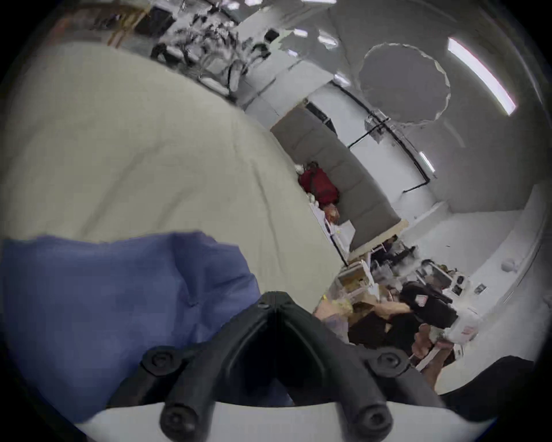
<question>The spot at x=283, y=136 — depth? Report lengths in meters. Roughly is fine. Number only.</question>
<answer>1.13</answer>
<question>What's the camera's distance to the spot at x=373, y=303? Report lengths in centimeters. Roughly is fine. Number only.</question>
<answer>153</answer>
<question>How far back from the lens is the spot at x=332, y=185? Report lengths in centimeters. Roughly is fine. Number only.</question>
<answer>88</answer>
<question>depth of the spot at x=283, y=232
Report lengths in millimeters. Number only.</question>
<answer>378</answer>
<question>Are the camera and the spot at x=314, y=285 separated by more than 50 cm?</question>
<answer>no</answer>
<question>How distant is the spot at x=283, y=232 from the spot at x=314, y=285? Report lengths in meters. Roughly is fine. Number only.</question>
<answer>0.14</answer>
